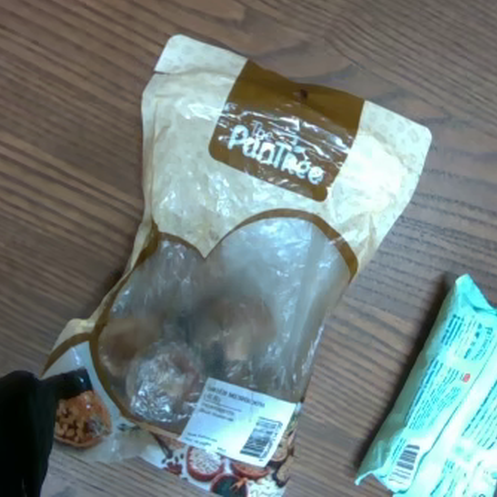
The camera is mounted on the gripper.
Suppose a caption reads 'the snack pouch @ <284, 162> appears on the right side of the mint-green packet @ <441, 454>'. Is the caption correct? no
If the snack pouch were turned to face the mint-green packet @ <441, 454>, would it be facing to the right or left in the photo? right
